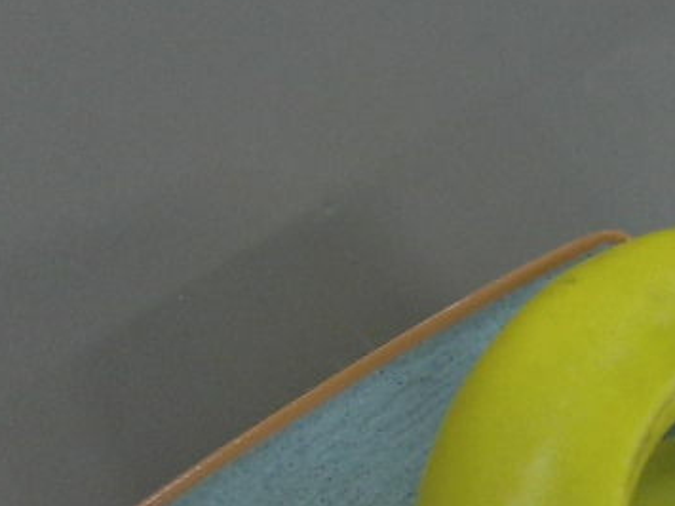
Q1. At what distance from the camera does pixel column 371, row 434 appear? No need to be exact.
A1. about 236 millimetres

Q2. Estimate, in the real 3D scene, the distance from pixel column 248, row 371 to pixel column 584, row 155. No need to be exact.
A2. about 135 millimetres

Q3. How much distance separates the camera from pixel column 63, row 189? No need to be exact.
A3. about 288 millimetres

